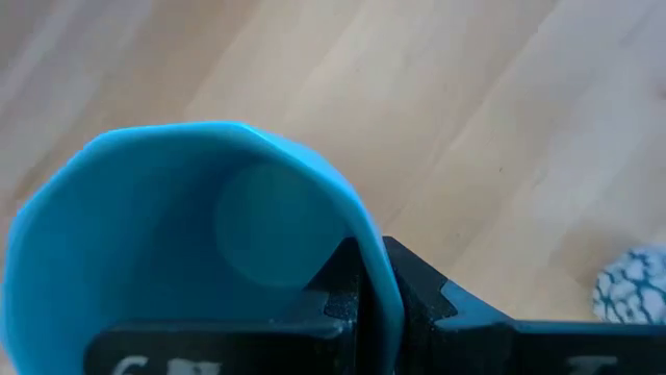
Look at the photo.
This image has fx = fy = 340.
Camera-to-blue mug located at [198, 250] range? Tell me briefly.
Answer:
I'd estimate 139 millimeters.
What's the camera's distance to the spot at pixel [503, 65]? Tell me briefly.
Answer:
Its depth is about 201 millimeters.
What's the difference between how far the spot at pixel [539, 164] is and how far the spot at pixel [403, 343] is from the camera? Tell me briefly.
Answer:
Approximately 134 millimeters.
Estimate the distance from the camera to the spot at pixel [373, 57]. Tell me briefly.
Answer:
About 198 millimeters from the camera.
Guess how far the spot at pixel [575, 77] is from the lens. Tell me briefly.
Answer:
Its depth is about 203 millimeters.
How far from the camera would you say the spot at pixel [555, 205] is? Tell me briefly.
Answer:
That's 209 millimeters.
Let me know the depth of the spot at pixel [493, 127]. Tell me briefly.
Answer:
About 204 millimeters.
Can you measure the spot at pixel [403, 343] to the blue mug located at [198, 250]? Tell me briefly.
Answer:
I'd say 98 millimeters.
